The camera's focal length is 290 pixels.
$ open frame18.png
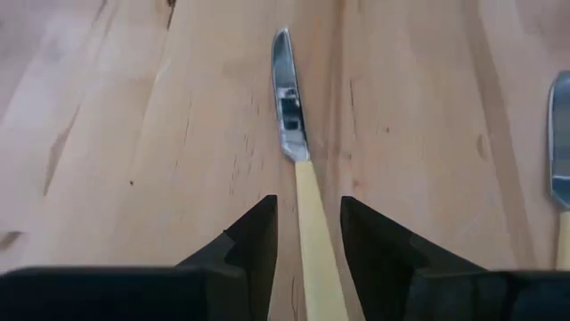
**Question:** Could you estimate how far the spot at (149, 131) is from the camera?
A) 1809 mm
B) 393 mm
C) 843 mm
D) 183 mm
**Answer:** D) 183 mm

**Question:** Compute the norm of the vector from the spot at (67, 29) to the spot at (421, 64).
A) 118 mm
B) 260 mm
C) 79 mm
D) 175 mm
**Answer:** B) 260 mm

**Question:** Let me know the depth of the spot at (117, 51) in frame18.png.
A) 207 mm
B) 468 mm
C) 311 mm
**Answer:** A) 207 mm

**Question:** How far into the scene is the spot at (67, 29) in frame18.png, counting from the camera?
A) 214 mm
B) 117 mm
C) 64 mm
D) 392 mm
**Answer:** A) 214 mm

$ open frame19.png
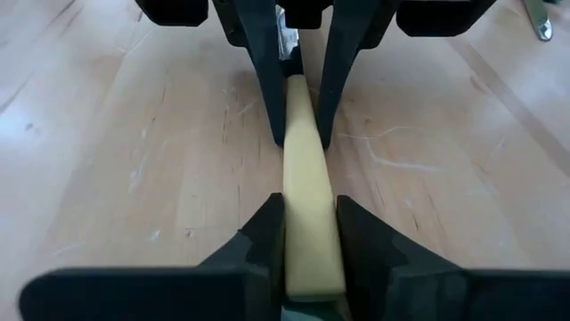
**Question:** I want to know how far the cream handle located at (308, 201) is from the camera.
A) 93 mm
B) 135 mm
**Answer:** A) 93 mm

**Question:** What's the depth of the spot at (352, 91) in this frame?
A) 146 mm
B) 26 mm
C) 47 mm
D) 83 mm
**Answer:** A) 146 mm

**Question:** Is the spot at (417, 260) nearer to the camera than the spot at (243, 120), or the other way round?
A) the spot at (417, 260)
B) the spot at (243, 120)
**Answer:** A) the spot at (417, 260)

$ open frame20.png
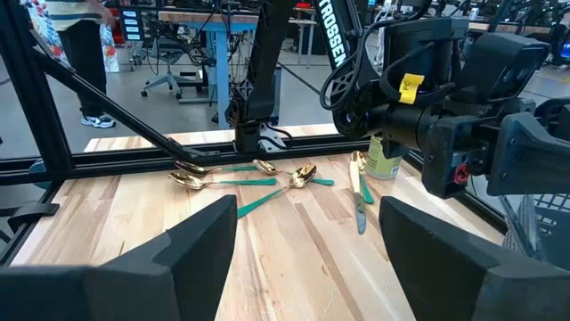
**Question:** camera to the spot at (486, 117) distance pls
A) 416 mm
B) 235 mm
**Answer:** B) 235 mm

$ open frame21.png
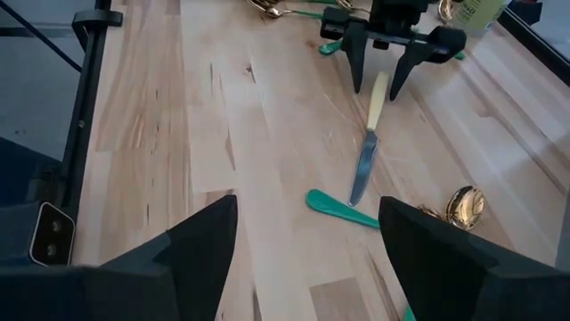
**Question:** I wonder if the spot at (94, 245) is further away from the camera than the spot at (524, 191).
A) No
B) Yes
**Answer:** A) No

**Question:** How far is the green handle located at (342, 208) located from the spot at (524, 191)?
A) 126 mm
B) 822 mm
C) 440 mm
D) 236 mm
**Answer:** D) 236 mm

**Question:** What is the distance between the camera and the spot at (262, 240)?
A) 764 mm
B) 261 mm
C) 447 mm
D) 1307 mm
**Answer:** B) 261 mm

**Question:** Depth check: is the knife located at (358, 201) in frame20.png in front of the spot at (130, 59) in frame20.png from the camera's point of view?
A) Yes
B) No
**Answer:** A) Yes

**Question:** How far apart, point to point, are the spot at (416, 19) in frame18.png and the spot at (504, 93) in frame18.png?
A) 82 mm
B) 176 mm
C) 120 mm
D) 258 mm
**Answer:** A) 82 mm

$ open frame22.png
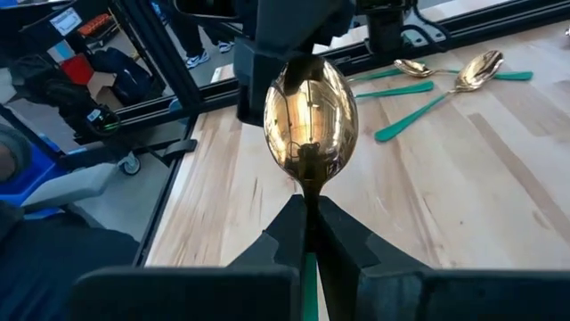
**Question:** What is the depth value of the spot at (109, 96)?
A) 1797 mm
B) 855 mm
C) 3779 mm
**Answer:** A) 1797 mm

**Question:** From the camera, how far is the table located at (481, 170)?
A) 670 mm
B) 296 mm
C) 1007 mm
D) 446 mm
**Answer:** B) 296 mm

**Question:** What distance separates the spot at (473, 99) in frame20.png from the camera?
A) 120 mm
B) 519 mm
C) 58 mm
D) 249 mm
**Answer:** D) 249 mm

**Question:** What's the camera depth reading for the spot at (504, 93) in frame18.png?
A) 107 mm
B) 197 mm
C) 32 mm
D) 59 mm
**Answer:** B) 197 mm

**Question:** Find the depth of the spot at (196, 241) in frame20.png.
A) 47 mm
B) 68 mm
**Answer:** B) 68 mm

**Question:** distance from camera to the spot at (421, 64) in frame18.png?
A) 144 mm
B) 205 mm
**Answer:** B) 205 mm

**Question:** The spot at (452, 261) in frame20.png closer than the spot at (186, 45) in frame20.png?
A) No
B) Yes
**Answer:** B) Yes

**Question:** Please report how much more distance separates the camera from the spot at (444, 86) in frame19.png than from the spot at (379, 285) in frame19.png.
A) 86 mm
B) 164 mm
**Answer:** A) 86 mm

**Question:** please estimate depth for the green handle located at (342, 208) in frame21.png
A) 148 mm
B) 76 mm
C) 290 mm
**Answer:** C) 290 mm

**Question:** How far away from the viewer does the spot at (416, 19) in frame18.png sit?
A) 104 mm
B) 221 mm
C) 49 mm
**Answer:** B) 221 mm

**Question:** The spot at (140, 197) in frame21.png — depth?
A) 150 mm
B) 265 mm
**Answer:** B) 265 mm

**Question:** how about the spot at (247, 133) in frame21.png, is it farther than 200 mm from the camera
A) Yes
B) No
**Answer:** A) Yes

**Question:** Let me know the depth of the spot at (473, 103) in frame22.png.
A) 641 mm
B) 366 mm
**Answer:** B) 366 mm

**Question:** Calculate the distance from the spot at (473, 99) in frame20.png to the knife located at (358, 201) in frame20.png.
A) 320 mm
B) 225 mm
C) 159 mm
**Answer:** A) 320 mm

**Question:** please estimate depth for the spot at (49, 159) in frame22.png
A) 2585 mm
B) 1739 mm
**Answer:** B) 1739 mm

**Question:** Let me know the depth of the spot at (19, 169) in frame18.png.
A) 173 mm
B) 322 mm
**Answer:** A) 173 mm

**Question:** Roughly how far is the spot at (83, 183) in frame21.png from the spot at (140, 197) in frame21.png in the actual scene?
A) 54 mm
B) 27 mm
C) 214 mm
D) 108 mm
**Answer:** A) 54 mm

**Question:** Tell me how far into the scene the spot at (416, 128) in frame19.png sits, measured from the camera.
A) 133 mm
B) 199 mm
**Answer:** A) 133 mm

